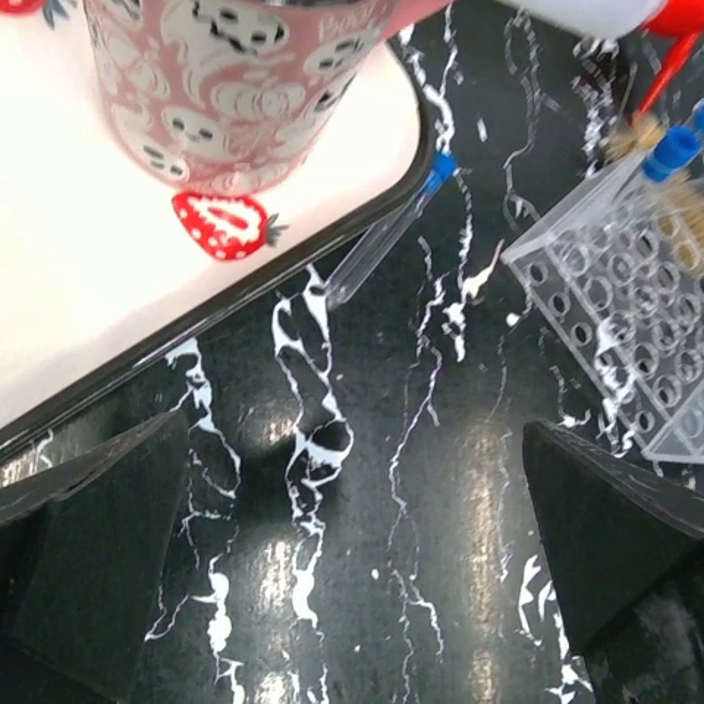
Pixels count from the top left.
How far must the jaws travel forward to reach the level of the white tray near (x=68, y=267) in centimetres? Roughly 7.6 cm.
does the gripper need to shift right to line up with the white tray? no
